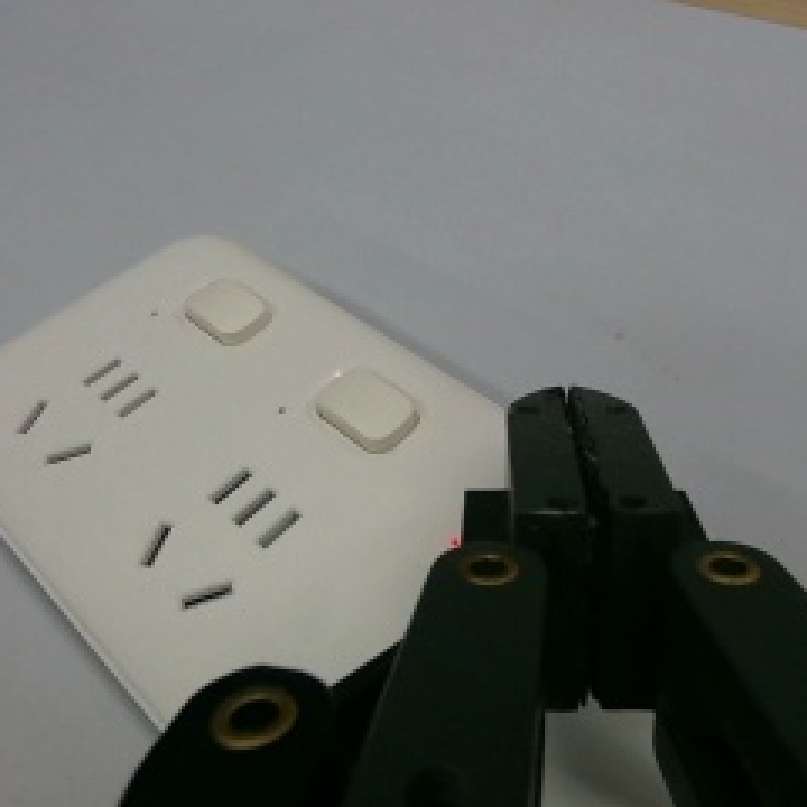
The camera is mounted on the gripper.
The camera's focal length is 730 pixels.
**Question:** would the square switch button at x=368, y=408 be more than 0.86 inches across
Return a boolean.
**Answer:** False

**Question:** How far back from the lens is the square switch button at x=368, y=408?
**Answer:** It's roughly 5.0 inches from the lens.

